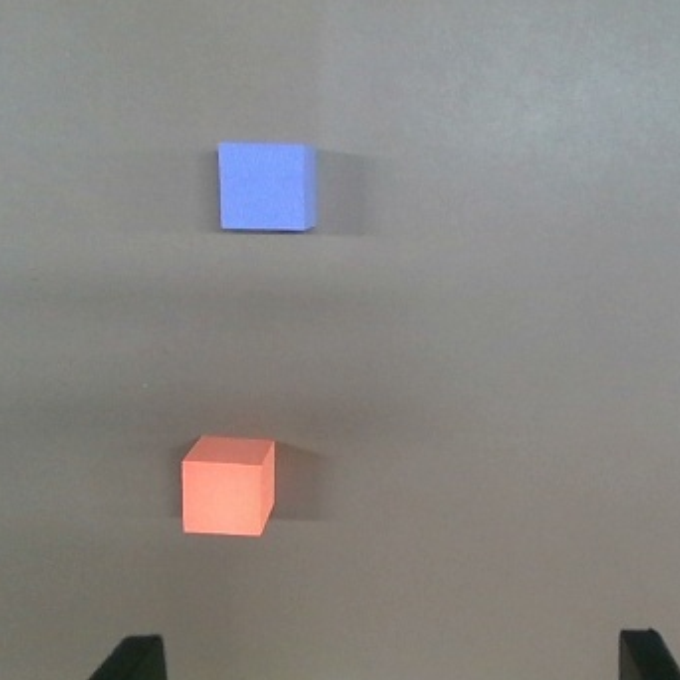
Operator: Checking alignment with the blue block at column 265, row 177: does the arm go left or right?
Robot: left
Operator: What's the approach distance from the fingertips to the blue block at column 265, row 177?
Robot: 15.8 inches
